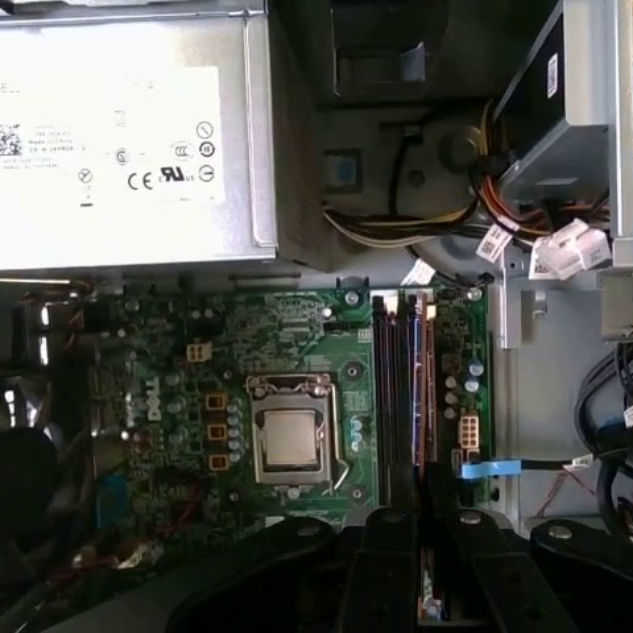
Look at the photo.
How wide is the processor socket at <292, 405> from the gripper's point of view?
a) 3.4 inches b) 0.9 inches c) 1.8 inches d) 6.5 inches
c
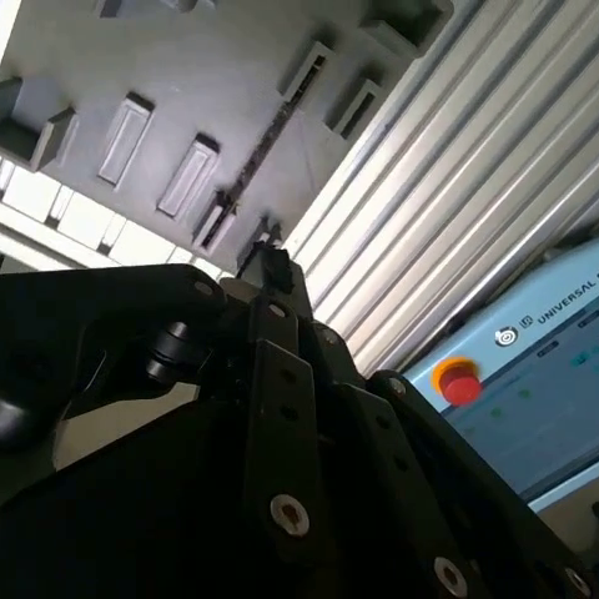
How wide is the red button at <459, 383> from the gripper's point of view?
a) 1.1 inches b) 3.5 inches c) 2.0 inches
a
